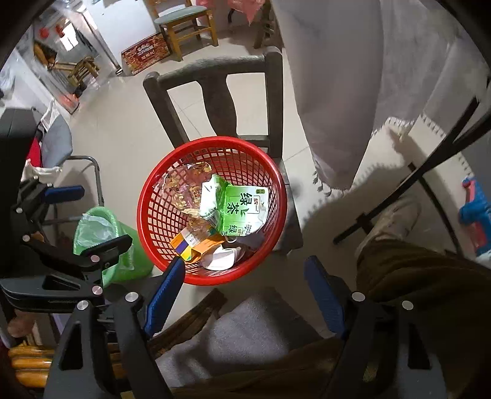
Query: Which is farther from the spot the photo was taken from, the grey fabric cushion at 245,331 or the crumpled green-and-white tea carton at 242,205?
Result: The crumpled green-and-white tea carton.
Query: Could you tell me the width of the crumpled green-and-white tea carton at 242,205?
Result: Approximately 9.8 cm.
